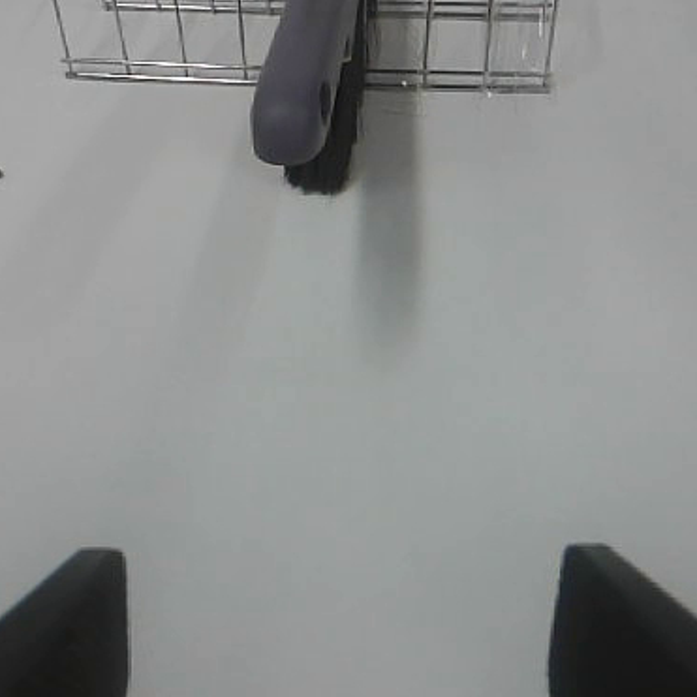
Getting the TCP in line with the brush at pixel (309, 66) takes 5mm left and 52mm up.
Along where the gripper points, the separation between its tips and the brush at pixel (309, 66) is 274mm.
